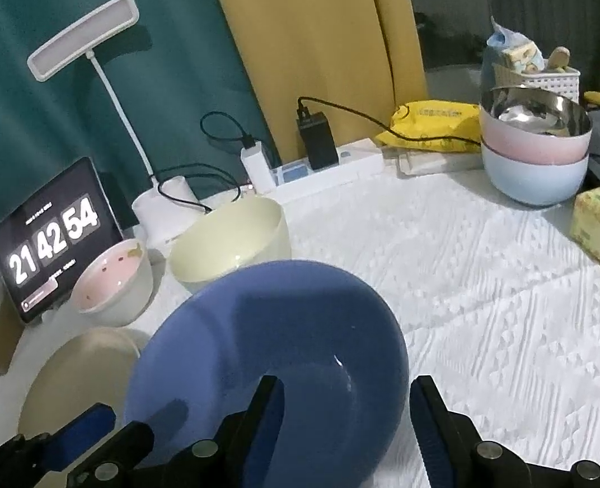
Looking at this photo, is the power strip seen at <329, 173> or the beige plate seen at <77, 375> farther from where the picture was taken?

the power strip

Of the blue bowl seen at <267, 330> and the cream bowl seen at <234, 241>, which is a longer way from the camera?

the cream bowl

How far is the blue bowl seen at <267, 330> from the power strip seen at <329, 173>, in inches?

about 10.3 inches

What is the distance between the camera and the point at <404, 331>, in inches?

about 9.7 inches

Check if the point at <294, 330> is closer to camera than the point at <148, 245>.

yes

